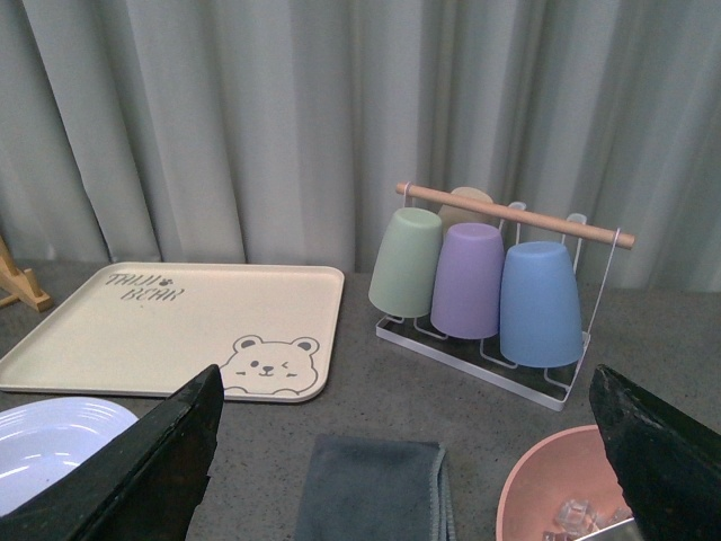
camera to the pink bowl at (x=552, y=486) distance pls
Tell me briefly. Looking through the camera, the pink bowl at (x=552, y=486) is about 12.3 in away.
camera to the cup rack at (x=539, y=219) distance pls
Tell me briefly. Looking through the camera, the cup rack at (x=539, y=219) is about 17.6 in away.
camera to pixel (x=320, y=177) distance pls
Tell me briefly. Looking through the camera, pixel (x=320, y=177) is about 24.6 in away.
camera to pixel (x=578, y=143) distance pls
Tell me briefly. Looking through the camera, pixel (x=578, y=143) is about 23.0 in away.
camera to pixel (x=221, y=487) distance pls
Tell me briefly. Looking through the camera, pixel (x=221, y=487) is about 15.2 in away.
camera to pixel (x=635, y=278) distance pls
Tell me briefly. Looking through the camera, pixel (x=635, y=278) is about 26.3 in away.
